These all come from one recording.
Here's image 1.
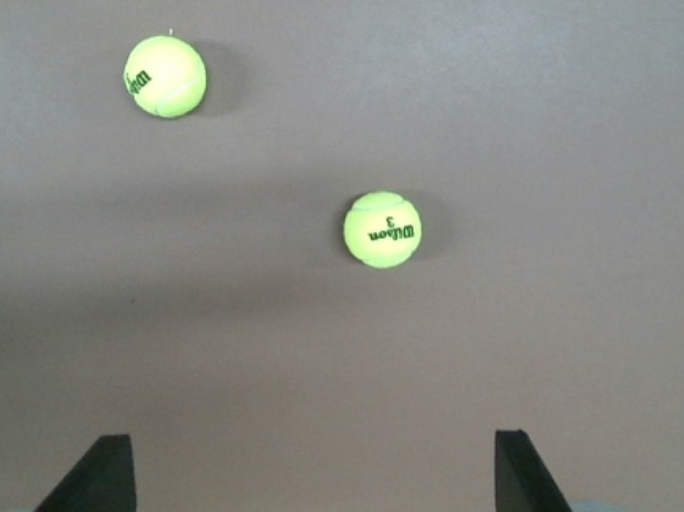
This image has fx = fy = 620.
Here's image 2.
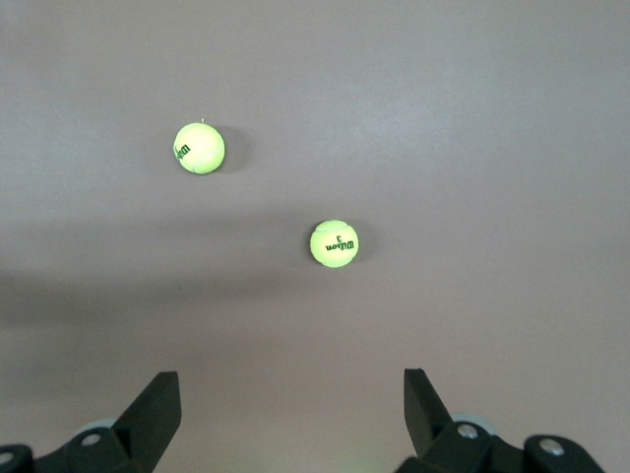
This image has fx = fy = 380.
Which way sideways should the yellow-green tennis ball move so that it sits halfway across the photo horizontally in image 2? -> Right.
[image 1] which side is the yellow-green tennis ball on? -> Left.
